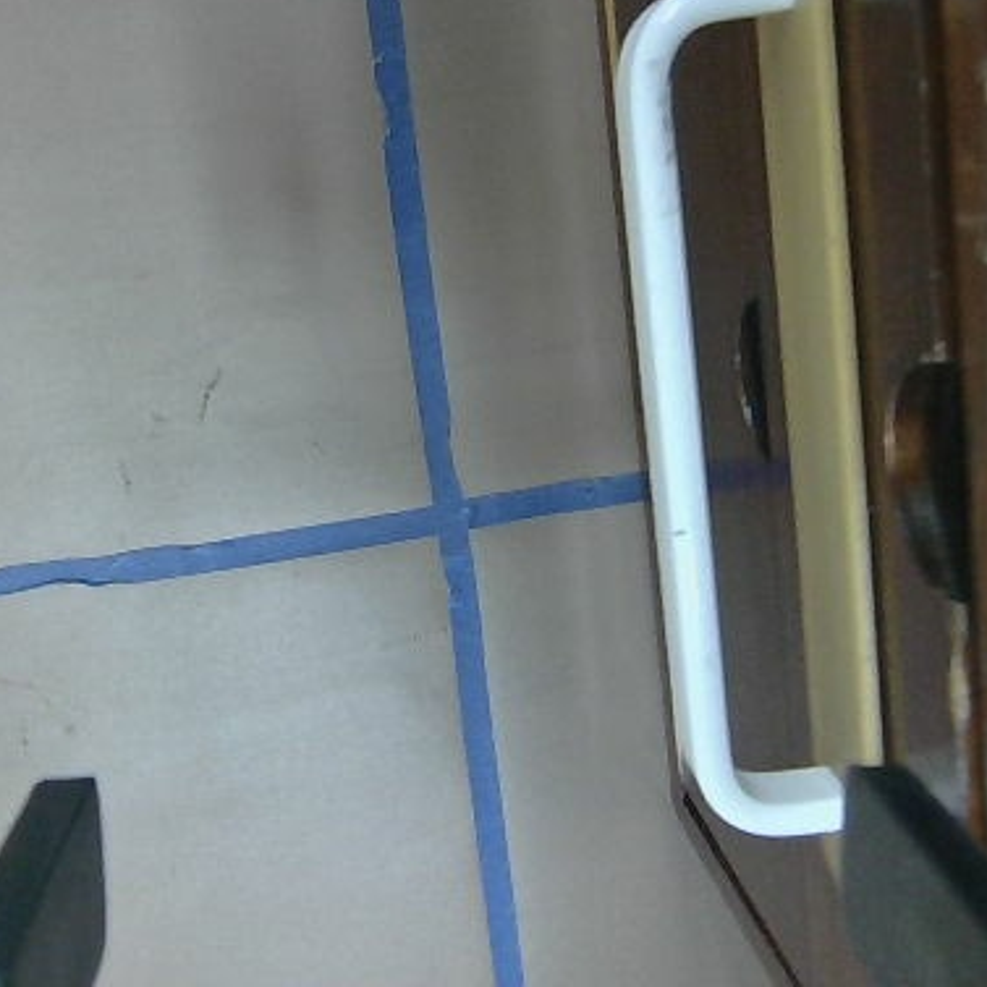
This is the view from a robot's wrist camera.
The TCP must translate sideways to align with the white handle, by 6.9 cm right.
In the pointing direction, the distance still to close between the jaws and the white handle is 7.3 cm.
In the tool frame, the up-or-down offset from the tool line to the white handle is 3.6 cm down.
